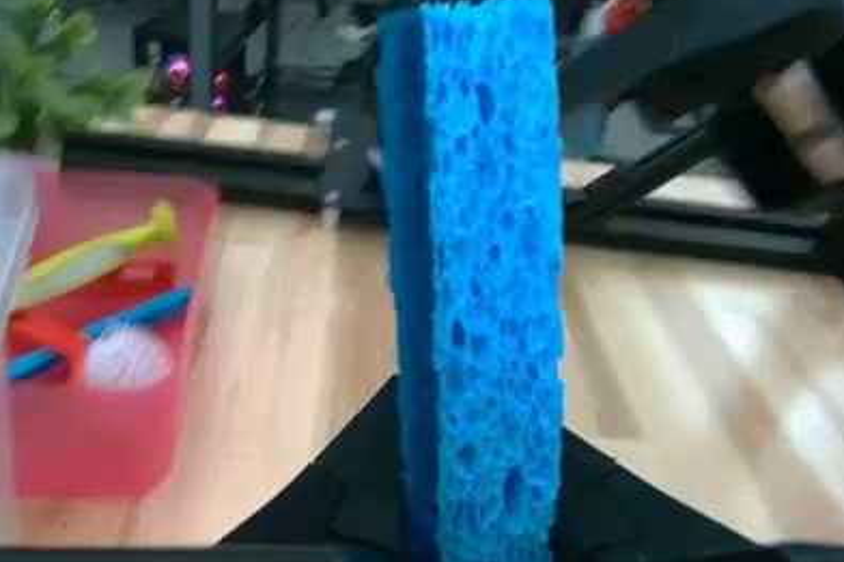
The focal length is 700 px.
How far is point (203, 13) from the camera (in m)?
1.69
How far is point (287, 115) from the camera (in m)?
2.37
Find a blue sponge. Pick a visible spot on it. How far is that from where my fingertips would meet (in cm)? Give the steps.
Where the fingertips would meet: at (446, 412), depth ≈ 11.0 cm
Blue sponge: at (470, 80), depth ≈ 6.4 cm
Forward = object depth - fingertip depth = 6.4 - 11.0 = -4.6 cm
Right of the fingertips ≈ -0.2 cm
Down from the fingertips ≈ -3.8 cm
Distance = sqrt(forward^2 + right^2 + down^2) = sqrt((-4.6)^2 + (-0.2)^2 + (-3.8)^2) = 6.0 cm
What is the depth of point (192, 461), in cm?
31.7
